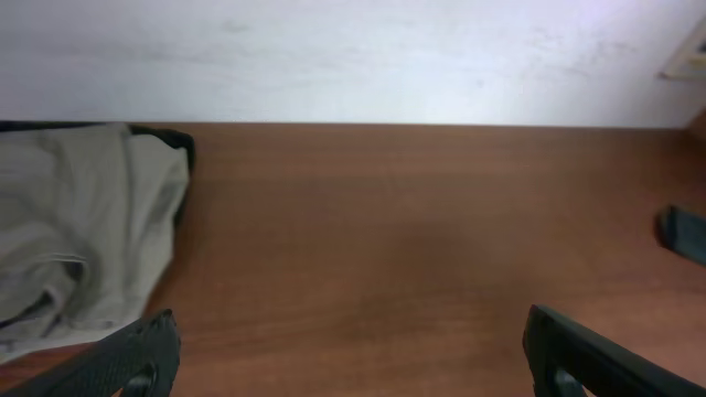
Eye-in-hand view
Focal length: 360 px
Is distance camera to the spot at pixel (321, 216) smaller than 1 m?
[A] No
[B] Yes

B

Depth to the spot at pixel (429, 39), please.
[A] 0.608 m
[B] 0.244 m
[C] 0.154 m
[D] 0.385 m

A

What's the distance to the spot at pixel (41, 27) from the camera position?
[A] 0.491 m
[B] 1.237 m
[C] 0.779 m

A

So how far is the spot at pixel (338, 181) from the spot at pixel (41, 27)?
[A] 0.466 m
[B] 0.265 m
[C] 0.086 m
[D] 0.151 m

A

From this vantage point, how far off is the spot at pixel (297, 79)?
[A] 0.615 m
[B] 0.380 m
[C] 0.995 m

A

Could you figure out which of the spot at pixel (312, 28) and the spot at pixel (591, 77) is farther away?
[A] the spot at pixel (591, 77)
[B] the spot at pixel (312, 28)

A

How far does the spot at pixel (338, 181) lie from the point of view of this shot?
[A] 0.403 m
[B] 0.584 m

B

